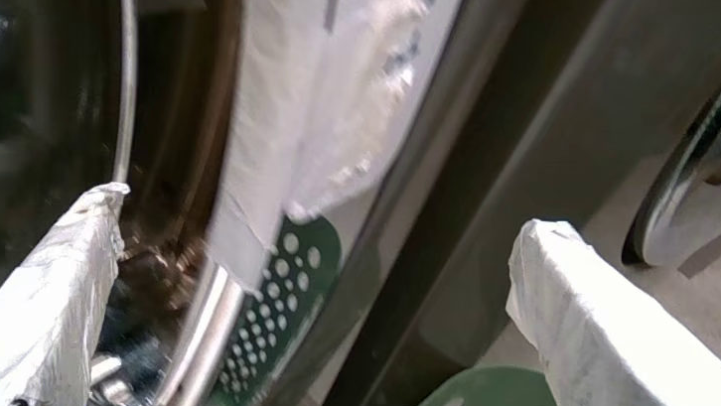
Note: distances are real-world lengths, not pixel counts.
Distance (point (718, 13), point (584, 179)):
0.086 meters.
d(point (568, 70), point (597, 85)):
0.022 meters.
point (665, 53) camera distance:
0.289 meters.
